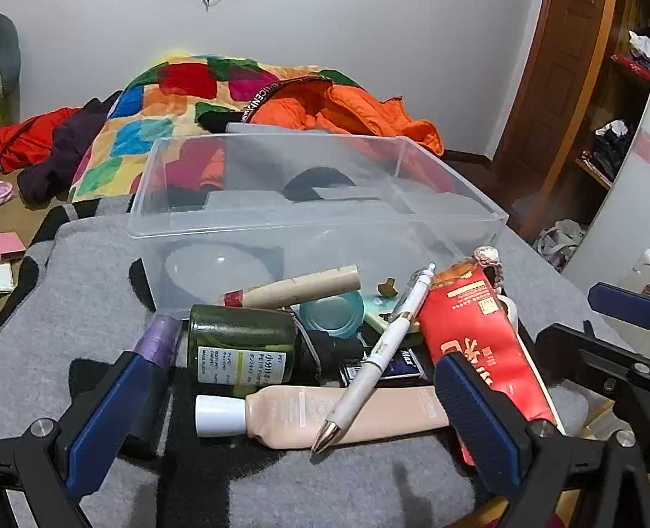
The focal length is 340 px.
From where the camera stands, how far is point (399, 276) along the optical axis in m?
0.24

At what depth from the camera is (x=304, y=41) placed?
1.50m

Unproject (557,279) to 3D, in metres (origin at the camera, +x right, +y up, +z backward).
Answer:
(0.261, -0.019, -0.320)

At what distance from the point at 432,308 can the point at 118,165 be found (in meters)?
0.57

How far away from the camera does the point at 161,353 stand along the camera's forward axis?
0.554 ft

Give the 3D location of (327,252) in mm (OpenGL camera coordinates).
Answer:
(2, 7, -207)

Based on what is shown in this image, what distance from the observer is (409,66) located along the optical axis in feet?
5.76

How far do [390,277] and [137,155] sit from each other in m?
0.54

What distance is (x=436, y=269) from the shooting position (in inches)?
9.93

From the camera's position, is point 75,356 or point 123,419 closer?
point 123,419

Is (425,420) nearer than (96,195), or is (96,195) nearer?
(425,420)

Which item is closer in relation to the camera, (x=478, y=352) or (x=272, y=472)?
(x=272, y=472)

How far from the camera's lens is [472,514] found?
131 mm

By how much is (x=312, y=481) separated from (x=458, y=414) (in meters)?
0.09

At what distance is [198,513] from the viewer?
0.11 meters

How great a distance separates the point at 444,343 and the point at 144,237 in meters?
0.18

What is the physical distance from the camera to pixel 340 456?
0.493 ft

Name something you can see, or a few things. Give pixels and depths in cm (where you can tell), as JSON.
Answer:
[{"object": "wooden wardrobe", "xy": [629, 81]}, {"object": "beige tube", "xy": [321, 416], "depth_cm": 15.5}, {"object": "red packet", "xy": [483, 338], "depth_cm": 18.7}, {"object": "green bottle", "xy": [243, 349], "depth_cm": 15.3}, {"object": "white pen", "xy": [377, 360], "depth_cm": 17.2}, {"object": "wooden-coloured stick", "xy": [299, 285], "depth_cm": 19.3}]
